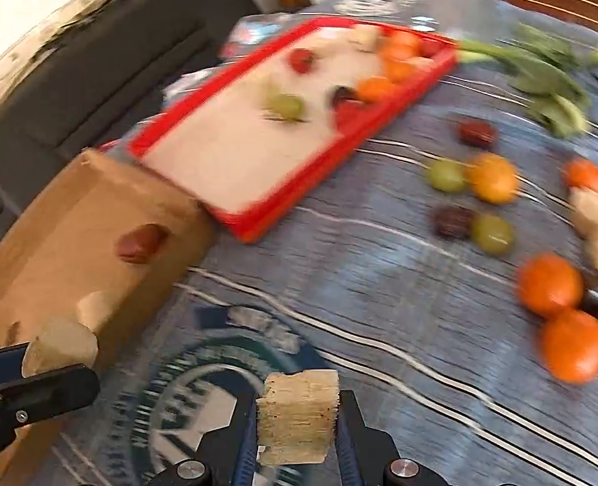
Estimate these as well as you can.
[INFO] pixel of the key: Not in the image
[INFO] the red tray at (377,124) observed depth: 26.8 centimeters
